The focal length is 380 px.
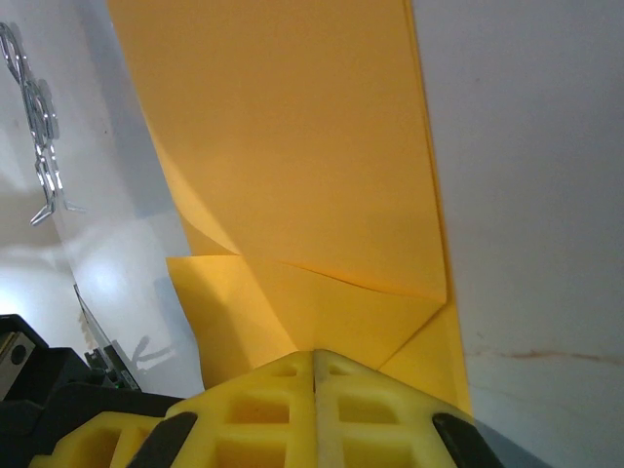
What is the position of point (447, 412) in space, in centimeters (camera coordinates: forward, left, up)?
(6.4, -2.3, -3.0)

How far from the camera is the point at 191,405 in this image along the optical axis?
6.6cm

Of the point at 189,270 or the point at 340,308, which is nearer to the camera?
the point at 340,308

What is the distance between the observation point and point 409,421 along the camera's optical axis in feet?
0.20

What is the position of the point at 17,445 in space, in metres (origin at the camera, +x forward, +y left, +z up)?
(0.096, 0.074, -0.053)

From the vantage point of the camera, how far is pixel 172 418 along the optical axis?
0.204 feet

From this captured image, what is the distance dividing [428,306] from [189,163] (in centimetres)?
7.7

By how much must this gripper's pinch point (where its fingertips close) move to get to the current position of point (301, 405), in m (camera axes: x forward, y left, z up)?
(-0.028, 0.003, 0.004)

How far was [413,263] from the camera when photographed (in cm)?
6.2

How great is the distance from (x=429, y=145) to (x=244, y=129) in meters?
0.04

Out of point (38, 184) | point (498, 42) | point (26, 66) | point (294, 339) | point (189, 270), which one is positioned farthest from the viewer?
point (38, 184)

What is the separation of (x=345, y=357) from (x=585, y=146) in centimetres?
6.2

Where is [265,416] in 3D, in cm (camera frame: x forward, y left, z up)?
(7.3, 0.9, -3.5)

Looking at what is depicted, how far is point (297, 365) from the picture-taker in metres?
0.08

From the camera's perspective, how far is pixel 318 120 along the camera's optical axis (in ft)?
0.22

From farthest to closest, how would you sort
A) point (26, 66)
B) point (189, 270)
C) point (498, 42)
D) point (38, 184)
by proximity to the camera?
point (38, 184), point (26, 66), point (189, 270), point (498, 42)

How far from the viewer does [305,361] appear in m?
0.08

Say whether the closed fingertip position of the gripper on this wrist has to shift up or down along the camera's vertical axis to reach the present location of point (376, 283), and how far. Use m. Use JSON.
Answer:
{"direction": "up", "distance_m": 0.025}

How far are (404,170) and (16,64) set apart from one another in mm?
395

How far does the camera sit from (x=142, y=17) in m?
0.10

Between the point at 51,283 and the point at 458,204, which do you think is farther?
the point at 51,283

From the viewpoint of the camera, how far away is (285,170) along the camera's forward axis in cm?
7.8

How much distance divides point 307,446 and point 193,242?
85mm

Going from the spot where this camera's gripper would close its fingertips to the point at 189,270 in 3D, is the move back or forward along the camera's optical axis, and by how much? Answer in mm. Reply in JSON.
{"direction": "forward", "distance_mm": 36}

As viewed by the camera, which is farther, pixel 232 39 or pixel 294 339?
pixel 294 339

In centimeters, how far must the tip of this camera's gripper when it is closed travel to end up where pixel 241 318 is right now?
3.1

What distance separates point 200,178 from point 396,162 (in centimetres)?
6.6
